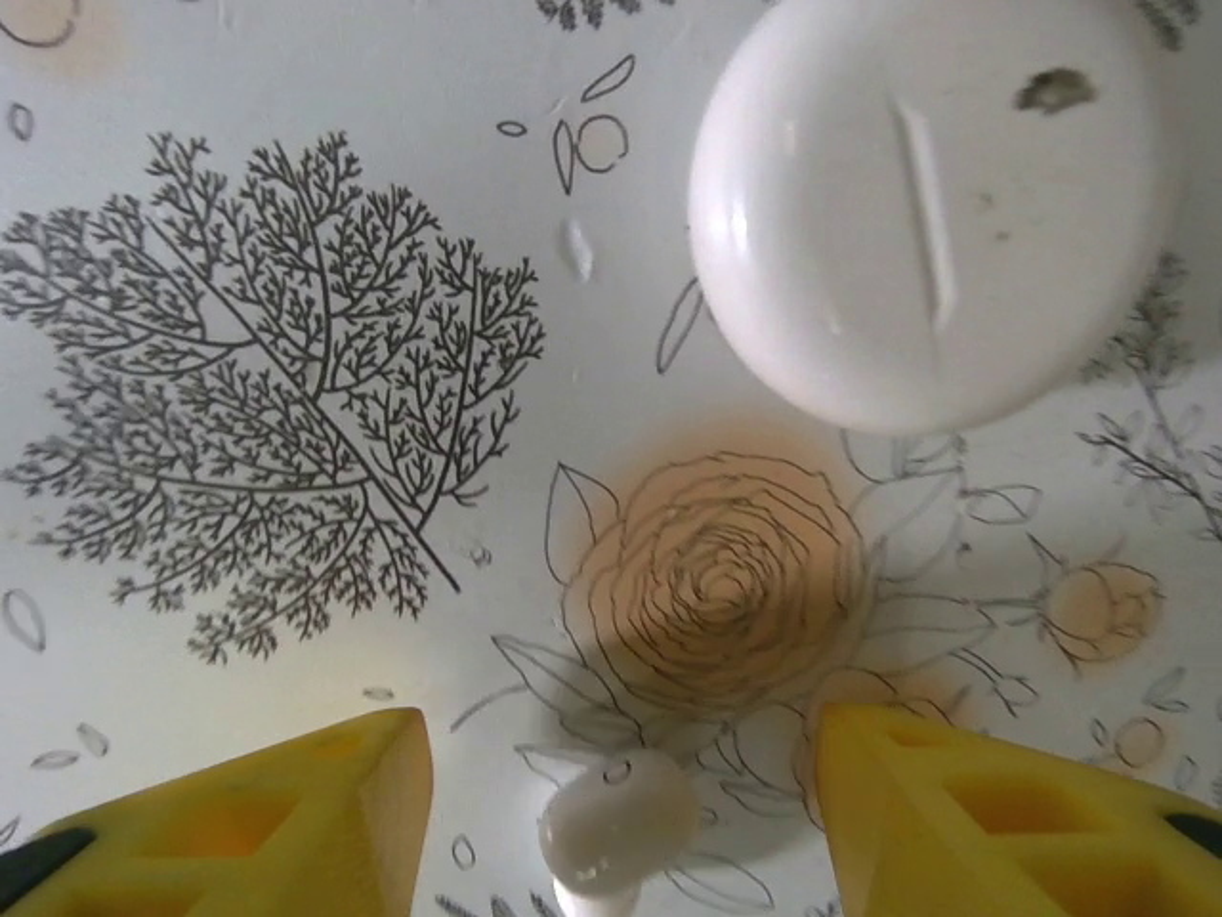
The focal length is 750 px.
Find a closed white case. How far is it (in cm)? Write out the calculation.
Pixel: (927, 201)
Edge pixels: (692, 216), (1169, 216)
Span in pixels = 1169 - 692 = 477 px
Physical span ≈ 4.7 cm
Depth = focal length × physical span / span in pixels = 750 × 4.7 / 477 = 7.4 cm
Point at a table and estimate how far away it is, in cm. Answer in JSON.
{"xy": [230, 191], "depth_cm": 7.9}
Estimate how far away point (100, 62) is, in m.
0.07
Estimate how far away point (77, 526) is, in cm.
8.7
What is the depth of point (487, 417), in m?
0.09
